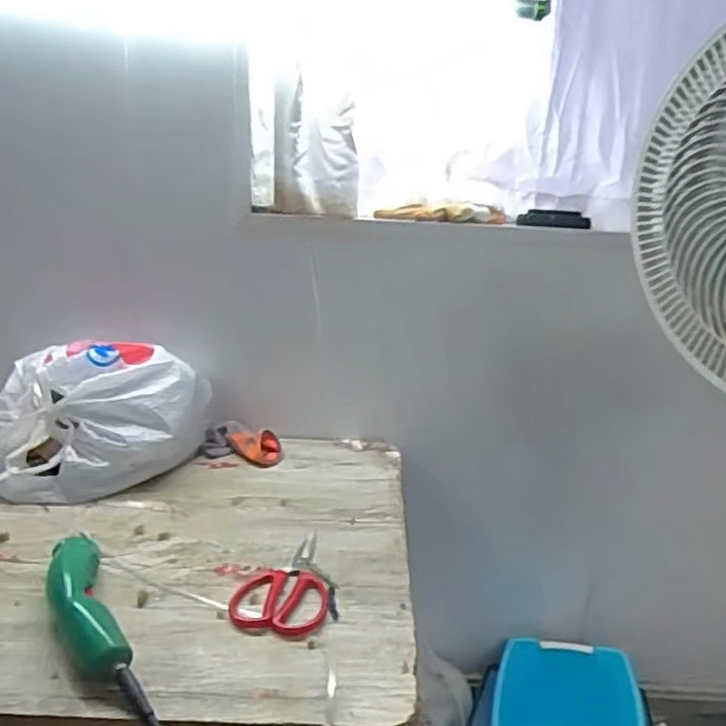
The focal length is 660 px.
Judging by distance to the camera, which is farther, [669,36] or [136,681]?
[669,36]

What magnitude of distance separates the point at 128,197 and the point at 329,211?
480mm

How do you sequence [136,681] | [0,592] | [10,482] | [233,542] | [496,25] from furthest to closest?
1. [496,25]
2. [10,482]
3. [233,542]
4. [0,592]
5. [136,681]

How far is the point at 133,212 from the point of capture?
1.32 metres

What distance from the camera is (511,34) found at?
3.345 ft

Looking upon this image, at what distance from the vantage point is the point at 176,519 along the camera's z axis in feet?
2.87

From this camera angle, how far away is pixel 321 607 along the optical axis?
693 mm

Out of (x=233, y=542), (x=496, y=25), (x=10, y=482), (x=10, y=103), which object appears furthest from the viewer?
(x=10, y=103)

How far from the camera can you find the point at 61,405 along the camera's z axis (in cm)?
93.3

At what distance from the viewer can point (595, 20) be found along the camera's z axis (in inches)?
40.86

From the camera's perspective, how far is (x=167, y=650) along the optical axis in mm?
623

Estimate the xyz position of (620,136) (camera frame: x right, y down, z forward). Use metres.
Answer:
(0.409, -0.360, 1.053)

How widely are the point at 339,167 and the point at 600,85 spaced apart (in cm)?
43.1

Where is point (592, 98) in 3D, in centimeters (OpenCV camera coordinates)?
(36.6, -42.2, 105.8)

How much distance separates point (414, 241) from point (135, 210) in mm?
599

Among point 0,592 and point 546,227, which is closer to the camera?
point 0,592

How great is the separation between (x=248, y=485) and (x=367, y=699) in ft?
1.46

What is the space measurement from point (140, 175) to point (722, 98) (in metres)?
0.99

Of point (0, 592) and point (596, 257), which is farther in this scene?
point (596, 257)

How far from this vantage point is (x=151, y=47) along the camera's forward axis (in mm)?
1048

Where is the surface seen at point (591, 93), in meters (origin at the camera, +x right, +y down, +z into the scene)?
(0.364, -0.429, 1.057)

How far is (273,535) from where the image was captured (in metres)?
0.84

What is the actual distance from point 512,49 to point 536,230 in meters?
0.28
